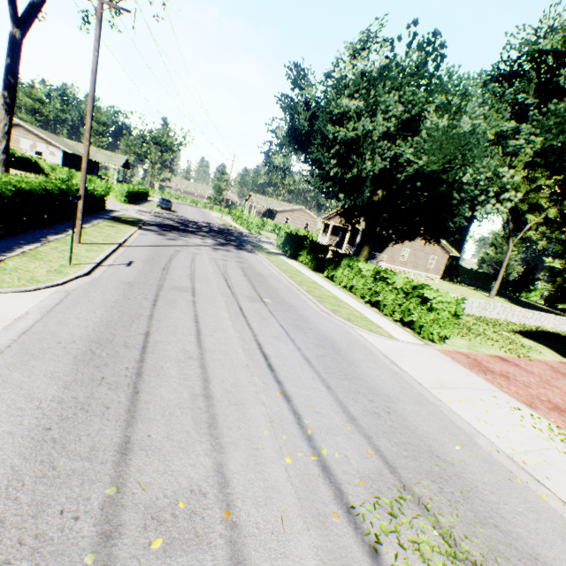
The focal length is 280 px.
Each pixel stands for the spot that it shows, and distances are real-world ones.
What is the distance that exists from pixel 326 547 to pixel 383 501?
3.83ft

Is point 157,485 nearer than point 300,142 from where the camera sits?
Yes

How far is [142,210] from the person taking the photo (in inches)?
1289

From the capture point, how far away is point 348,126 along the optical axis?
12.1 metres

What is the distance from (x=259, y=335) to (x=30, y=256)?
26.0ft

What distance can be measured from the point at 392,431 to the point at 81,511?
4.91 metres

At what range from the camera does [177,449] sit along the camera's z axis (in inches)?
152

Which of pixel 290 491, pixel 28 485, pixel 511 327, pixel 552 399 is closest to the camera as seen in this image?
pixel 28 485

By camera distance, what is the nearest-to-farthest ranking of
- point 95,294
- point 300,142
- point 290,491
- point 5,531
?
point 5,531 < point 290,491 < point 95,294 < point 300,142

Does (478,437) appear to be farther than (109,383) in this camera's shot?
Yes

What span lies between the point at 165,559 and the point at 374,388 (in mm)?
5316

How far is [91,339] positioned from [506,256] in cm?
4719

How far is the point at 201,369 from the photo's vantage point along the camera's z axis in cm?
579

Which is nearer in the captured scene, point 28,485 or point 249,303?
point 28,485

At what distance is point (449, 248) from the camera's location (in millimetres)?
38750

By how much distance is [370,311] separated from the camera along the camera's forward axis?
13.8 meters

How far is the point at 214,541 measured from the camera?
116 inches

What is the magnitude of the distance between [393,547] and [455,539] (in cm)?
95

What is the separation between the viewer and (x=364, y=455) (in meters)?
4.67

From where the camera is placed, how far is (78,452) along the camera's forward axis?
3475mm

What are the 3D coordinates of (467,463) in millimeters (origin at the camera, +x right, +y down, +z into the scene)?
(3324, 3260, 5102)

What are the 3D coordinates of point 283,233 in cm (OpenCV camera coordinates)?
(5, -512, 2898)

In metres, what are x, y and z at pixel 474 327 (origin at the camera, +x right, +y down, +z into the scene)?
(11.47, 2.68, 16.95)
